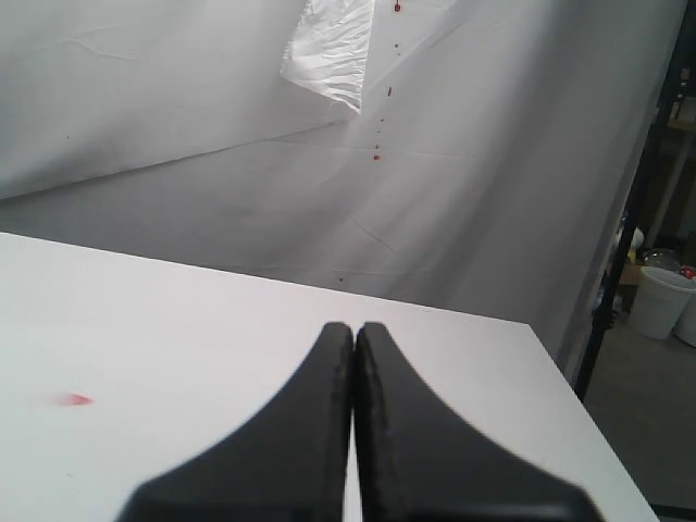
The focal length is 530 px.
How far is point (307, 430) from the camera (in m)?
0.07
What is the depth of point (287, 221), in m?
0.97
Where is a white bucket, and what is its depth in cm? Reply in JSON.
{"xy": [662, 299], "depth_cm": 184.6}
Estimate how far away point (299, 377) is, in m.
0.09
